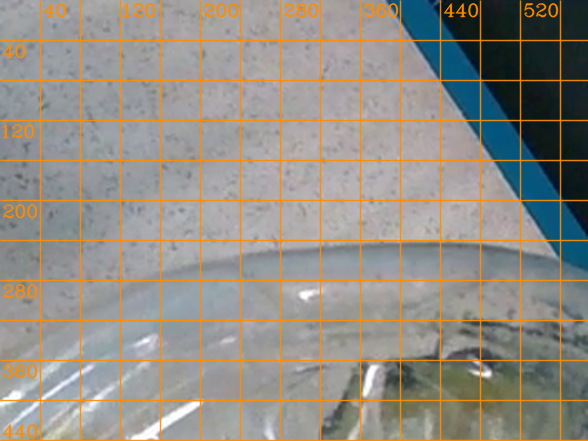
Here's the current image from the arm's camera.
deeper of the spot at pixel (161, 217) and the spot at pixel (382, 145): The spot at pixel (382, 145)
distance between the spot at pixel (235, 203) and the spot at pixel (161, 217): 48 mm
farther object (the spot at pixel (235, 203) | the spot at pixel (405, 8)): The spot at pixel (405, 8)
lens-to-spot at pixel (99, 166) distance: 438 mm
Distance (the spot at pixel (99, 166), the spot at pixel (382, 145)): 206 mm
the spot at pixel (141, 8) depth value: 500 mm
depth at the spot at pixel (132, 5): 497 mm
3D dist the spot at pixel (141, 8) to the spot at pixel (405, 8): 253 mm
